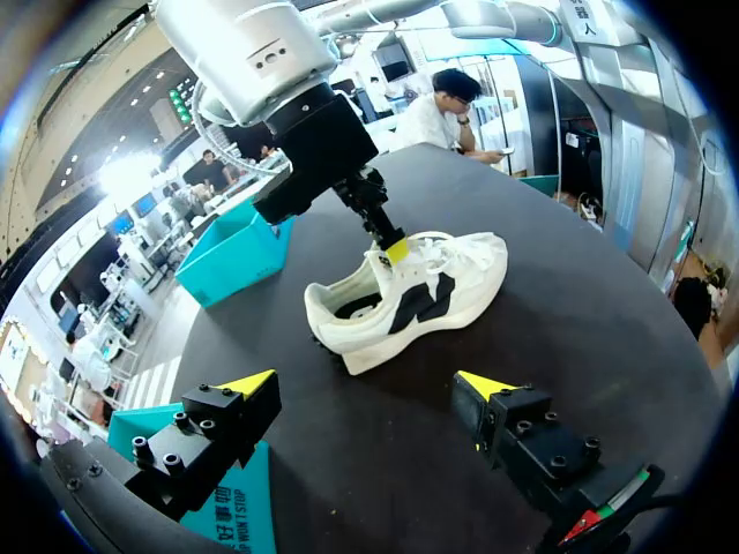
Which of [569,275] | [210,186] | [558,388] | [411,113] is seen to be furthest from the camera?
[210,186]

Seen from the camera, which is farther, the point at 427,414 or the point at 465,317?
the point at 465,317

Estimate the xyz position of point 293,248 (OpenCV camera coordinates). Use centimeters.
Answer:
(-19.9, -9.3, 63.9)

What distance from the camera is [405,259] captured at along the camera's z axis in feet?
0.842

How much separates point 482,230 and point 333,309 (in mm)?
313

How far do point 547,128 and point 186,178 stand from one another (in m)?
7.002

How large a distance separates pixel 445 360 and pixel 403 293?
0.332ft

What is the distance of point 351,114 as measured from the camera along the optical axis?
0.505 feet

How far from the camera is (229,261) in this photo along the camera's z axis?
0.528m

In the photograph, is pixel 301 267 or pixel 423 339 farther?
pixel 301 267

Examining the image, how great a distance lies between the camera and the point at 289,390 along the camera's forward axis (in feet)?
1.049

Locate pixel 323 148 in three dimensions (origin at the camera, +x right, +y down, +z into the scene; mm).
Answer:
(-32, -101, 162)

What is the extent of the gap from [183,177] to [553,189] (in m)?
7.143

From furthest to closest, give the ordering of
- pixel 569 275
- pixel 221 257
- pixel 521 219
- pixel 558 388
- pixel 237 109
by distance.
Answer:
pixel 221 257, pixel 521 219, pixel 569 275, pixel 558 388, pixel 237 109

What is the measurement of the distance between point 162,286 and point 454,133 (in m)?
5.898

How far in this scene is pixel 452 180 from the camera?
23.91 inches

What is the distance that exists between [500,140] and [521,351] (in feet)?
6.645

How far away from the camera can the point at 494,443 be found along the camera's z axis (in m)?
0.062

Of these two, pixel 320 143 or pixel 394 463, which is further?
pixel 394 463

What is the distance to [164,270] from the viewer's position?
4.267 meters

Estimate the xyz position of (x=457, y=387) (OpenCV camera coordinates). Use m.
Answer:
(0.043, 0.049, 0.103)

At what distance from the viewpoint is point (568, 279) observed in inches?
10.69

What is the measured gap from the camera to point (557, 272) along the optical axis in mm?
289
